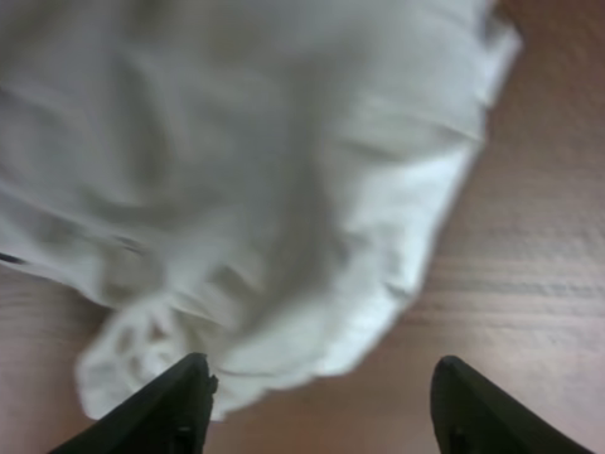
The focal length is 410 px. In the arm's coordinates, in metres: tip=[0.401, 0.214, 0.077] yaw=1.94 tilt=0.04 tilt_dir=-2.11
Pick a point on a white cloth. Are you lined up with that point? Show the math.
White cloth: pixel (204, 151)
Spot straight below the gripper: (326, 232)
Error right in the picture ≈ -0.046 m
Error up in the picture ≈ 0.035 m
Picture right, in the arm's axes = (cos(yaw), sin(yaw)) = (cos(1.94), sin(1.94)) = (-0.361, 0.933)
Picture up, in the arm's axes = (-sin(yaw), cos(yaw)) = (-0.933, -0.361)
Move = error right × picture right + error up × picture up = -0.046 × (-0.361, 0.933) + 0.035 × (-0.933, -0.361) = (-0.016, -0.056) m
New position = tip + move = (0.401, 0.214) + (-0.016, -0.056) = (0.385, 0.158) m
Length of the move = √((-0.016)² + (-0.056)²) = 0.058 m
Lined up (within 0.02 m)? 0.058 ≥ 0.02, so no
